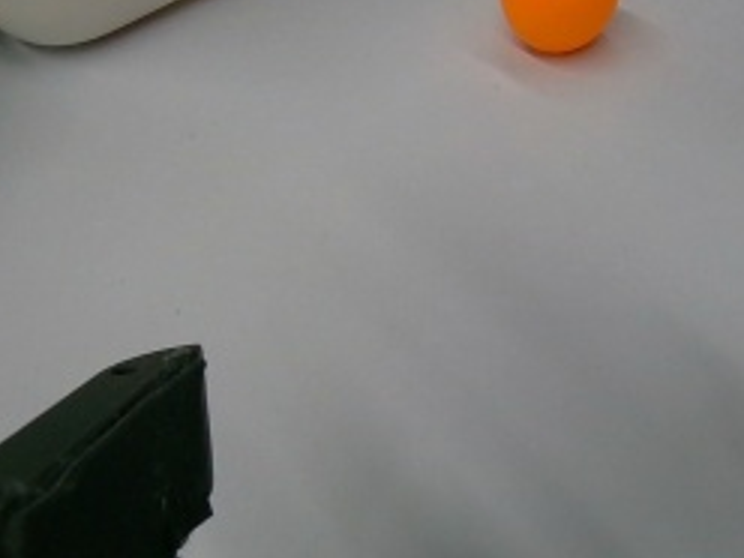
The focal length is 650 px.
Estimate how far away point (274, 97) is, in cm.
23.0
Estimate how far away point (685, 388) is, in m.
0.155
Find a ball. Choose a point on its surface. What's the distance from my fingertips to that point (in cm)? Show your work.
Where the fingertips would meet: pixel (506, 355), depth ≈ 11.2 cm
Ball: pixel (559, 1), depth ≈ 20.6 cm
Forward = object depth − fingertip depth = 20.6 − 11.2 = 9.4 cm
Right of the fingertips ≈ 2.4 cm
Down from the fingertips ≈ -10.7 cm
Distance = √(forward² + right² + down²) = √(9.4² + 2.4² + (-10.7)²) = 14.4 cm
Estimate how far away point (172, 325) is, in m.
0.179
